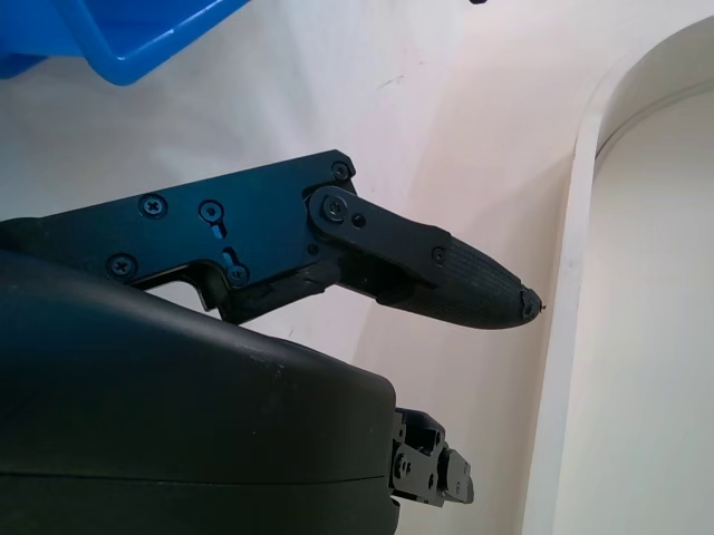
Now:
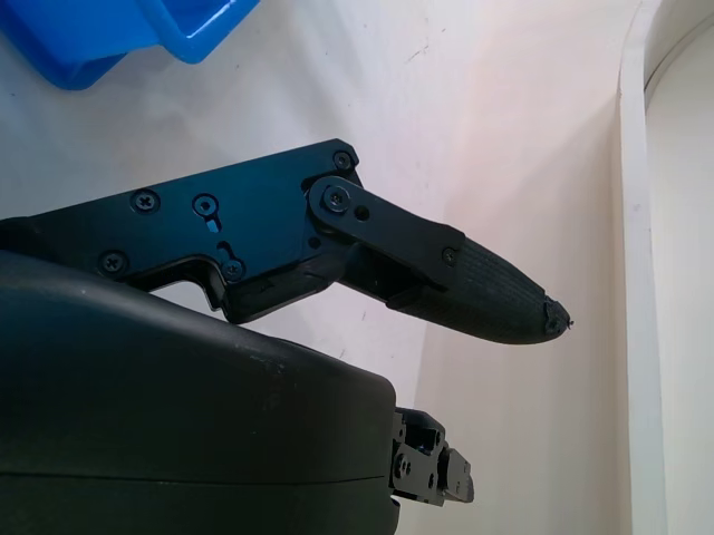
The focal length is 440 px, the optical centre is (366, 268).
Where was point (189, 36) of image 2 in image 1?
[120, 57]
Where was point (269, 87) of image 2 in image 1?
[226, 99]
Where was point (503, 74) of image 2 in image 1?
[473, 113]
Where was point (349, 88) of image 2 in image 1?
[314, 109]
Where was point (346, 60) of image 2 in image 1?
[314, 81]
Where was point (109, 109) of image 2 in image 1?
[35, 105]
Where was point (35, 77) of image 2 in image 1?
out of view
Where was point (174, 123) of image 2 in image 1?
[111, 126]
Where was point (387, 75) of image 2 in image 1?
[356, 99]
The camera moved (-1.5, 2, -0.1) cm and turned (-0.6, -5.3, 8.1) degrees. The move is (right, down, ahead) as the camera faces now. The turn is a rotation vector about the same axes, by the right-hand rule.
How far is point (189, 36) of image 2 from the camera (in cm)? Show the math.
Same point in image 1: (120, 57)
Lens distortion: small
Without the rotation = (120, 57) rotated by (0.6, 5.3, -8.1) degrees = (144, 94)
Parallax in y = 94 − 36 = 58 px
Pixels from centre = 94 − 268 = -174 px
Depth = (focal length × move down − pixels from centre × move ahead) ÷ parallax = (440 × 2 − (-174) × (-0.1)) ÷ 58 = (880 − 17.4) ÷ 58 = 862.6 ÷ 58 = 14.9 cm
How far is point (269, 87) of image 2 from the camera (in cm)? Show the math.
Same point in image 1: (226, 99)
Lens distortion: small
Without the rotation = (226, 99) rotated by (0.6, 5.3, -8.1) degrees = (247, 116)
Parallax in y = 116 − 87 = 29 px
Pixels from centre = 116 − 268 = -152 px
Depth = (focal length × move down − pixels from centre × move ahead) ÷ parallax = (440 × 2 − (-152) × (-0.1)) ÷ 29 = (880 − 15.2) ÷ 29 = 864.8 ÷ 29 = 29.8 cm
